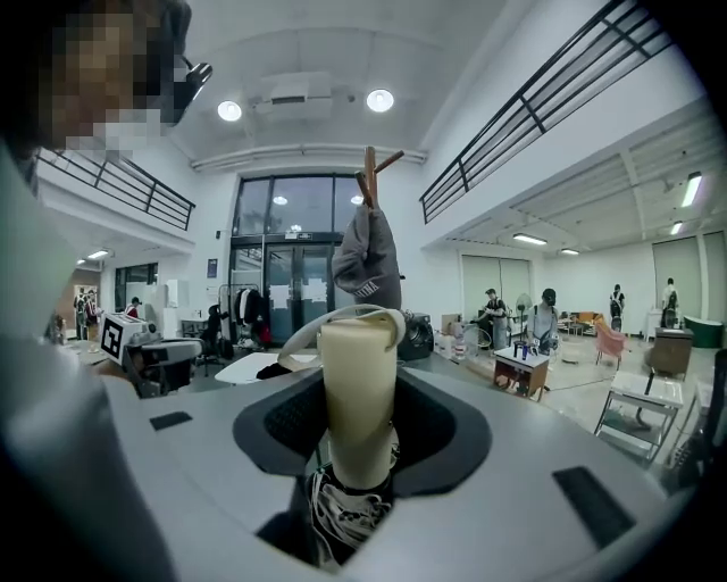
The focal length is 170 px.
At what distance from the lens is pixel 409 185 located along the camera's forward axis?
3.79 metres

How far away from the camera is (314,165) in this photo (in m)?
3.49

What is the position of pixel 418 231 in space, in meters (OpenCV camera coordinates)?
(1.252, -1.296, 3.793)

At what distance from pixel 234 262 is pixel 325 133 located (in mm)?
3659

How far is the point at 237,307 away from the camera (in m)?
2.94

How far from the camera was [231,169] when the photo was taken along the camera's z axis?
10.617 feet

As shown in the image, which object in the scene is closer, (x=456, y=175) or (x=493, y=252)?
(x=456, y=175)

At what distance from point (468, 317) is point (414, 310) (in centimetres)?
161.4

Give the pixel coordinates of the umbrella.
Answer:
[359, 382]

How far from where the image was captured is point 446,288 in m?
3.87

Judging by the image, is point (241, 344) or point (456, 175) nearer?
point (456, 175)

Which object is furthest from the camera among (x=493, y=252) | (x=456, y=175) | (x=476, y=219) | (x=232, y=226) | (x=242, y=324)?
(x=493, y=252)

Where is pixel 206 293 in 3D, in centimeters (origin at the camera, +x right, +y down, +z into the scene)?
(-361.8, 15.8, 309.3)

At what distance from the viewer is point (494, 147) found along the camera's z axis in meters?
1.53

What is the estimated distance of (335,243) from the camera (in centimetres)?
381.2

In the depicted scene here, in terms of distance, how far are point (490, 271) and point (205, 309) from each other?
7.31m

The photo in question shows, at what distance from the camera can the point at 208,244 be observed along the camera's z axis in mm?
3146

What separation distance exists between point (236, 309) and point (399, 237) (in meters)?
3.75
